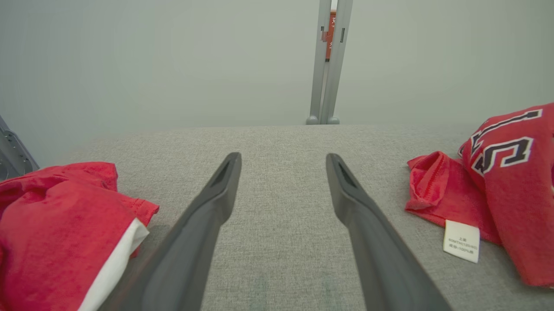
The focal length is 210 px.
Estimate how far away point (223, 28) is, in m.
0.55
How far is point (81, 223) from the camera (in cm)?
13.0
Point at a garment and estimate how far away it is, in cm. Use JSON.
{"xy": [485, 190], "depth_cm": 18.0}
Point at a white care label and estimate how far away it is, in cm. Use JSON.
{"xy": [462, 236], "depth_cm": 17.5}
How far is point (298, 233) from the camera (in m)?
0.19
